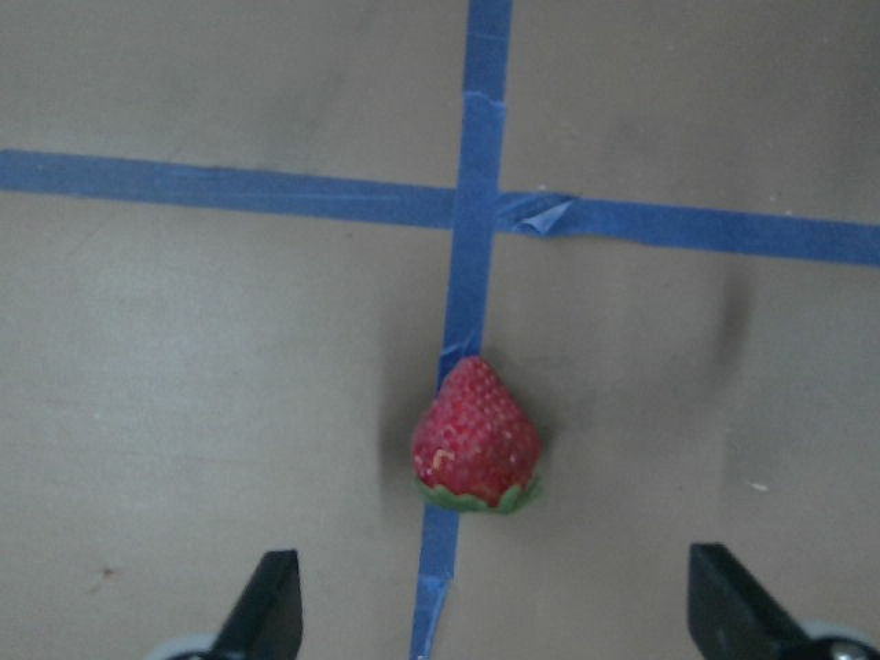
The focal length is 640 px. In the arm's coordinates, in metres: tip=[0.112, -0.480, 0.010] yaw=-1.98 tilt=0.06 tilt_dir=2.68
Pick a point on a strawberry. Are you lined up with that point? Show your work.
Strawberry: pixel (475, 440)
Spot straight below the gripper: (486, 532)
Gap right in the picture ~ -0.004 m
Gap up in the picture ~ 0.036 m
Picture right, in the arm's axes = (cos(yaw), sin(yaw)) = (cos(-1.98), sin(-1.98)) = (-0.398, -0.917)
Picture up, in the arm's axes = (-sin(yaw), cos(yaw)) = (0.917, -0.398)
Move = gap right * picture right + gap up * picture up = -0.004 * (-0.398, -0.917) + 0.036 * (0.917, -0.398) = (0.035, -0.011) m
New position = tip + move = (0.112, -0.480) + (0.035, -0.011) = (0.147, -0.491) m
Length of the move = sqrt(0.035**2 + (-0.011)**2) = 0.037 m
Lined up (within 0.02 m)? 0.037 >= 0.02, so no
